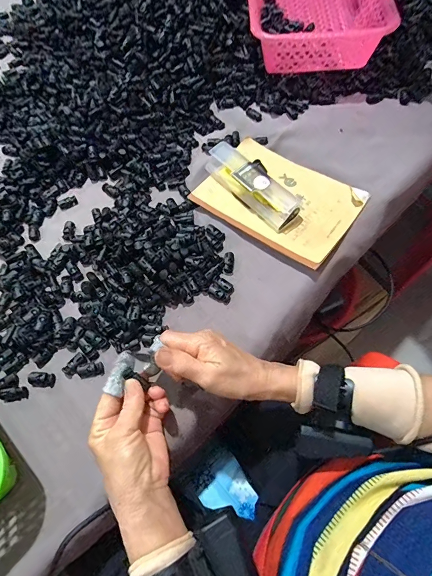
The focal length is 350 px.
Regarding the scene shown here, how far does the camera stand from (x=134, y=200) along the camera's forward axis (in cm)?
50.4

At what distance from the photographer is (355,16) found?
596 mm

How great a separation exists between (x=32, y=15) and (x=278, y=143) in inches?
23.59

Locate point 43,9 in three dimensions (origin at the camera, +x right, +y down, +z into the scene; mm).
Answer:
(-344, -555, 700)

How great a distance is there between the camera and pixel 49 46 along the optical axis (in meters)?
0.673

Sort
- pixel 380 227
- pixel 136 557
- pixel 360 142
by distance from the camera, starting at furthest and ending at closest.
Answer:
1. pixel 360 142
2. pixel 380 227
3. pixel 136 557

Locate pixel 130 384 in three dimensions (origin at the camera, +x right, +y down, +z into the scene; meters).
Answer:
(-0.083, 0.094, 0.337)

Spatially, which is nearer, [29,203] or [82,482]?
[82,482]

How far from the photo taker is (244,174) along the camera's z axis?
0.466m

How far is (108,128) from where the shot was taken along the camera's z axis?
1.770 feet

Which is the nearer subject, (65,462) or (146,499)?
(146,499)

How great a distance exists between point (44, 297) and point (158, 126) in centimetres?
32.6

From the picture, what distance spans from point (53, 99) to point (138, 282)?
1.337 ft

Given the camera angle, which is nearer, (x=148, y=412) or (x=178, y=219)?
(x=148, y=412)

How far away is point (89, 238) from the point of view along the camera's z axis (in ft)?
1.538

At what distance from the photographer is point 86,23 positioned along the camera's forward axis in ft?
2.110

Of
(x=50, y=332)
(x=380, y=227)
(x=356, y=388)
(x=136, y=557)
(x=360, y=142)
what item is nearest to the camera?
(x=136, y=557)

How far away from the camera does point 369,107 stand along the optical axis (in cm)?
56.4

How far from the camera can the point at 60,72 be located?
0.616 meters

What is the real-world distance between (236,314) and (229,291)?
30 millimetres

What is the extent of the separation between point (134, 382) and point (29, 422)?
14.1 cm

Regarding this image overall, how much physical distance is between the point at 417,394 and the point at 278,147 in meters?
0.393

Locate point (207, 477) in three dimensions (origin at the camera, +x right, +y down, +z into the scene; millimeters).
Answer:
(-11, 262, 474)
